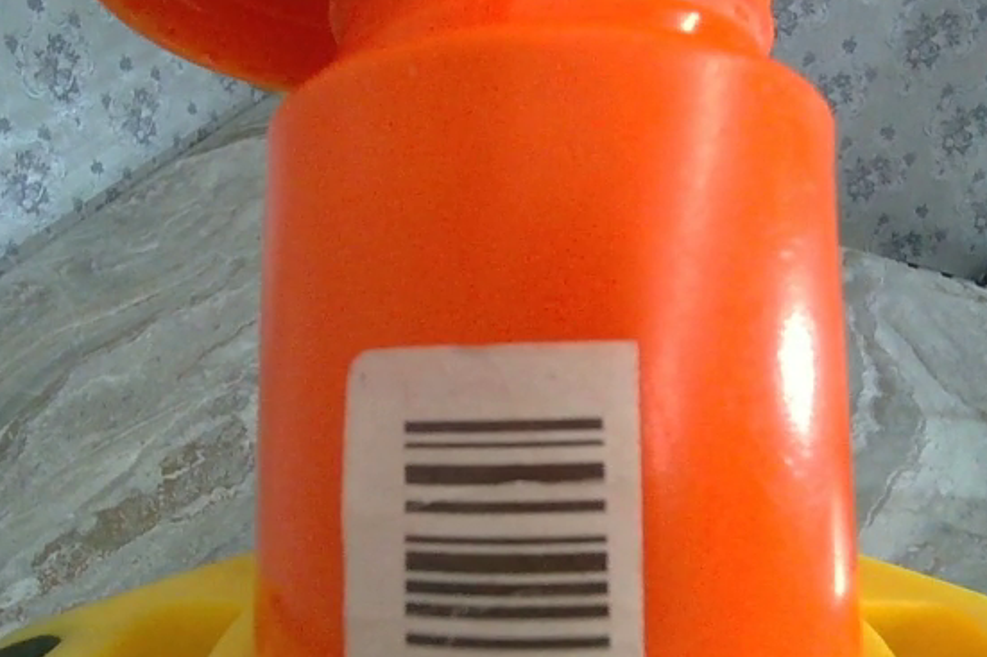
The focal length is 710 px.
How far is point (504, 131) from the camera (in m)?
0.051
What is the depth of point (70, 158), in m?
0.540
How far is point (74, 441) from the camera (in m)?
0.394
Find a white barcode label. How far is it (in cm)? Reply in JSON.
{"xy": [491, 466], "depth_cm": 5.0}
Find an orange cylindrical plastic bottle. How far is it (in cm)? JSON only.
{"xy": [556, 144], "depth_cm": 5.1}
